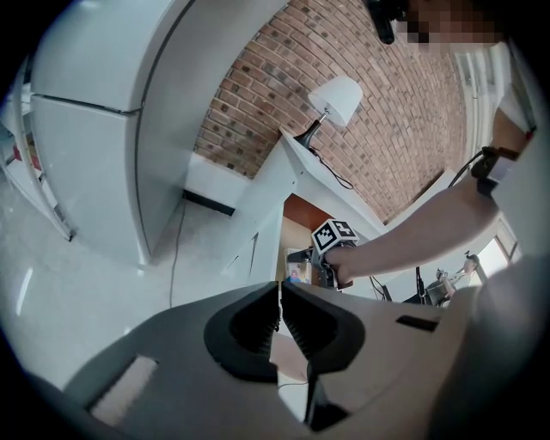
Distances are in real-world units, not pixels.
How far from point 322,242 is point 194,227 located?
87.7 cm

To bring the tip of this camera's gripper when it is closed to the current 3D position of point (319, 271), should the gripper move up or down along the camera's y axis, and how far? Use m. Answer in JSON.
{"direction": "down", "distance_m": 0.075}

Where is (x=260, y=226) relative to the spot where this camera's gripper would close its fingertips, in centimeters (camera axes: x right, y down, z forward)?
(-6.0, -2.8, 31.9)

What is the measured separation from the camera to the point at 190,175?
2.561 feet

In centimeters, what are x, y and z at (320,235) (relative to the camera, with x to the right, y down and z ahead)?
(10.4, 4.0, 29.3)

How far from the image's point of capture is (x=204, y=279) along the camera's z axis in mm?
689

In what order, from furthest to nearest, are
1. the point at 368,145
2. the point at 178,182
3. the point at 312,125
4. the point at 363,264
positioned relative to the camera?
the point at 368,145 > the point at 178,182 > the point at 312,125 > the point at 363,264

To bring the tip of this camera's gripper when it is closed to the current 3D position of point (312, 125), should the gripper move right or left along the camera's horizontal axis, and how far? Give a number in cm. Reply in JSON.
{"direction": "right", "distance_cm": 16.7}

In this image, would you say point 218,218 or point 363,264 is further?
point 218,218

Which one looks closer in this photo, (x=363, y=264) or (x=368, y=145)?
(x=363, y=264)

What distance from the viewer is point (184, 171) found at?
27.17 inches

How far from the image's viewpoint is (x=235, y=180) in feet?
2.854

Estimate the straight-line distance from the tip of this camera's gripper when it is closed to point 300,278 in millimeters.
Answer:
309

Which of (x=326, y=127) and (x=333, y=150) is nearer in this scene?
(x=326, y=127)

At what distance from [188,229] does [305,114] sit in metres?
1.049

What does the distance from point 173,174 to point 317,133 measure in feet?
2.914

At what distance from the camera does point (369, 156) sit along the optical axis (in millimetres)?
898

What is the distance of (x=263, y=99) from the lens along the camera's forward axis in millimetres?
557

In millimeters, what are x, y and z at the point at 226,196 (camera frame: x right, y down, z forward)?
(-379, -170, 941)

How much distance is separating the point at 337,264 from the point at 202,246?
83.0 centimetres

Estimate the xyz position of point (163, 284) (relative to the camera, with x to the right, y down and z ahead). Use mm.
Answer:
(-620, 361, 537)

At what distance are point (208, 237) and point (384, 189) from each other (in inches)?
69.63

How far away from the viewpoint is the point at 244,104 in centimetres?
56.4

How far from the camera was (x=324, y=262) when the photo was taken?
0.285 metres

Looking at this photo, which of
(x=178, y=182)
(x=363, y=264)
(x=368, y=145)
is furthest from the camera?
(x=368, y=145)

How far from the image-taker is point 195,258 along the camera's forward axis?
72.5 cm

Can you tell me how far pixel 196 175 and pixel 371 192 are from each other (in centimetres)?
160.8
